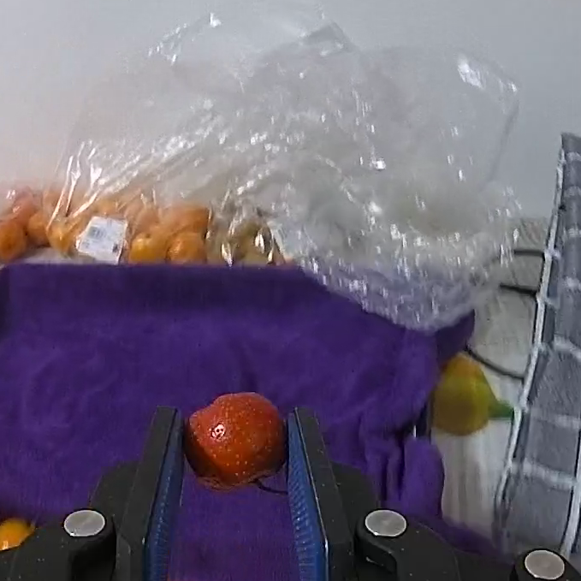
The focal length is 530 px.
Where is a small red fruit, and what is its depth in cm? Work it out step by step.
Pixel: (235, 438)
Opposite edges: (219, 397), (249, 483)
Span in pixels = √((249 - 219)² + (483 - 397)²) = 91 px
Actual span ≈ 2.1 cm
Distance = focal length · actual span / span in pixels = 530 · 2.1 / 91 = 12.2 cm
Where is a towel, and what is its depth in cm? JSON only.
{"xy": [41, 384], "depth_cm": 33.7}
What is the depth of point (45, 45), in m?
0.499
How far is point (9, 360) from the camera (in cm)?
36.2
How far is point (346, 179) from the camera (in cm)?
37.1
